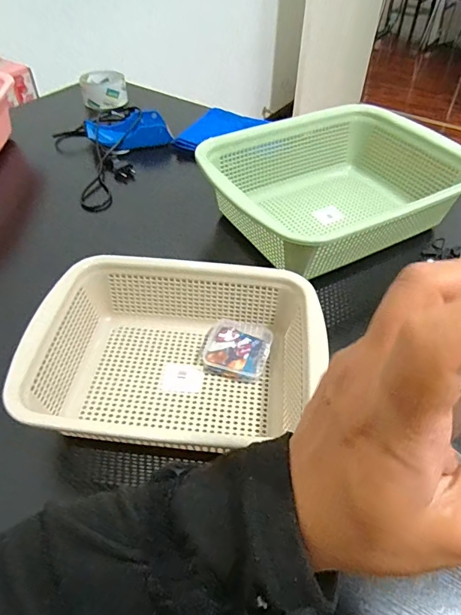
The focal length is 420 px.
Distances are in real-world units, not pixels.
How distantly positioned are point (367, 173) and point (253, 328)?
15.24 inches

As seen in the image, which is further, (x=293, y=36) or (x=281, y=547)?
(x=293, y=36)

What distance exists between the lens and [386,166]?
2.192ft

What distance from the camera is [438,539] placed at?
5.72 inches

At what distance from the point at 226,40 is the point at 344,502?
6.803 feet

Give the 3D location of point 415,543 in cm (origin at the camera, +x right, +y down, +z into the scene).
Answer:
(6.4, 8.1, 14.6)

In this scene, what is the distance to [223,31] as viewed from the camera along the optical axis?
180.2 centimetres

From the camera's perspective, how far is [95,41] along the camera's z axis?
1.526 m

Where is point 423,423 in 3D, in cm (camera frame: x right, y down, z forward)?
(6.1, 3.6, 13.3)

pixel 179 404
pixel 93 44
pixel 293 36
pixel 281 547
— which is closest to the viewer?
pixel 281 547

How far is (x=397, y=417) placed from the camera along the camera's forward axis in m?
0.136

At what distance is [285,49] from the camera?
6.326 ft

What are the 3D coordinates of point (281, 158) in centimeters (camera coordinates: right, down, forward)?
(7.8, -22.8, 64.9)

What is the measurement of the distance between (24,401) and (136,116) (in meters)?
0.628

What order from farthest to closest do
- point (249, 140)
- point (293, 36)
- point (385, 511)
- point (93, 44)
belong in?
1. point (293, 36)
2. point (93, 44)
3. point (249, 140)
4. point (385, 511)

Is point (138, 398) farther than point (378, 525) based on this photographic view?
Yes

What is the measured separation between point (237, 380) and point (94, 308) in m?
0.173

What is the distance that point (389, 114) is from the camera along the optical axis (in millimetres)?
636

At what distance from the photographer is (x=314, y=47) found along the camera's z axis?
6.211 feet

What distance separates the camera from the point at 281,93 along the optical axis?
2046mm

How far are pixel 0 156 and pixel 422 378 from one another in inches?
30.78

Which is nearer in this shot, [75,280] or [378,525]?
[378,525]

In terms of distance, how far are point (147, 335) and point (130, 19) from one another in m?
1.568
